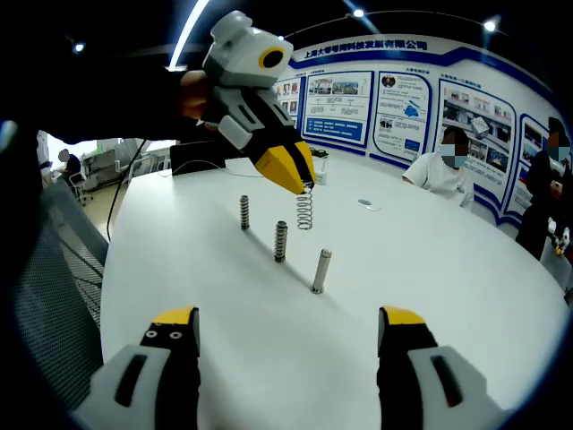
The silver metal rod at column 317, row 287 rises 5.7 cm from the table.
